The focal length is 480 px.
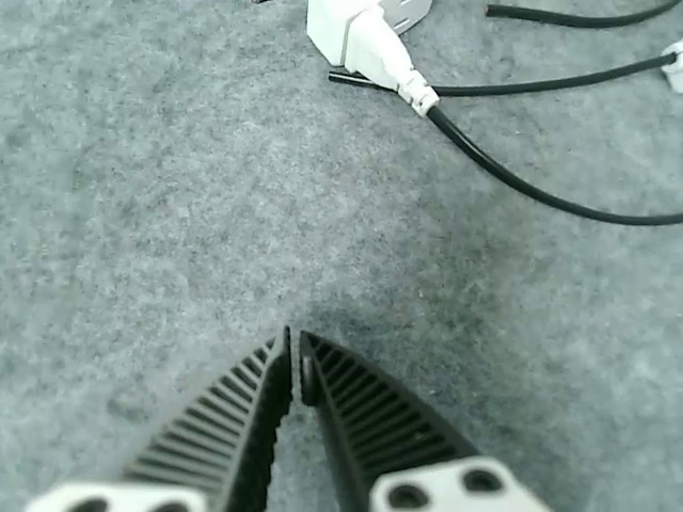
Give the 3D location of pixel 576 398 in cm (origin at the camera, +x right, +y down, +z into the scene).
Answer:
(7.0, 4.1, 14.2)

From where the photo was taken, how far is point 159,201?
151 mm

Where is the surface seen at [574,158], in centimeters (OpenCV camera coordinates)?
(7.6, -3.2, 15.6)

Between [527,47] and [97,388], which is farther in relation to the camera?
[527,47]

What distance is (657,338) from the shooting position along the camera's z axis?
146 millimetres

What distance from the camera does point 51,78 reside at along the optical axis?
158mm

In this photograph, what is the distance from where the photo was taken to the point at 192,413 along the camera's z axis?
3.74 inches

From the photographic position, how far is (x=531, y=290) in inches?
5.83

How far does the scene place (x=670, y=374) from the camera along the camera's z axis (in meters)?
0.144

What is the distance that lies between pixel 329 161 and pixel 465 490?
0.108 meters

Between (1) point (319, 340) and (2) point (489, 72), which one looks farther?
(2) point (489, 72)

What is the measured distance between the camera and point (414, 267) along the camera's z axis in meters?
0.149

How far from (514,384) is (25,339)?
0.144 meters

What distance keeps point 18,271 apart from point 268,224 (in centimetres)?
7.6

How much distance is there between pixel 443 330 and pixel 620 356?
0.053 meters

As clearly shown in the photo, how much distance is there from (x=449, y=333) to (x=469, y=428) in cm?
2.7

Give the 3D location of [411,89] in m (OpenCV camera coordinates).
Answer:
(0.022, -0.052, 0.149)

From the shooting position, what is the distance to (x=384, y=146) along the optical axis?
156mm

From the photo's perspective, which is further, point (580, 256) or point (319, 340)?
point (580, 256)

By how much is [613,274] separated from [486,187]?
0.154ft

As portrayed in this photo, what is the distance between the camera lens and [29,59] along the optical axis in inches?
6.26
